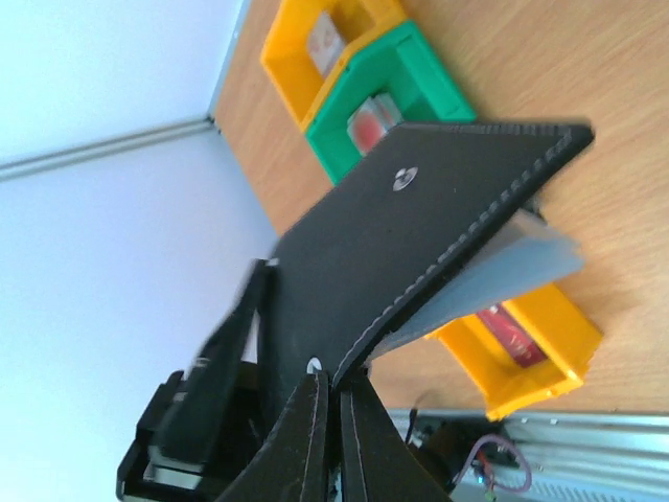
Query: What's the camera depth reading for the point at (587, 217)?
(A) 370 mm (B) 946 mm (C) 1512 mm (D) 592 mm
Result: (A) 370 mm
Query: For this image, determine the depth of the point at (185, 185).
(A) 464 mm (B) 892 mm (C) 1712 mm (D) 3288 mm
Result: (B) 892 mm
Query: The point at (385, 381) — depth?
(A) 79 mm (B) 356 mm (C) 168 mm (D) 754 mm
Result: (D) 754 mm
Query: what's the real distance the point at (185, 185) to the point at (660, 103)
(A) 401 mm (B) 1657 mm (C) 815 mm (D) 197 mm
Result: (C) 815 mm
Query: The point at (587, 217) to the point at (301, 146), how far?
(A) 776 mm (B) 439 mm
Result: (B) 439 mm
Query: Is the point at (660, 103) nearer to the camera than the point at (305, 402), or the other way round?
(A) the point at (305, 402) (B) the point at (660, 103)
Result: (A) the point at (305, 402)
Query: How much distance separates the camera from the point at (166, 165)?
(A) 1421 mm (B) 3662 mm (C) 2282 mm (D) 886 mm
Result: (D) 886 mm
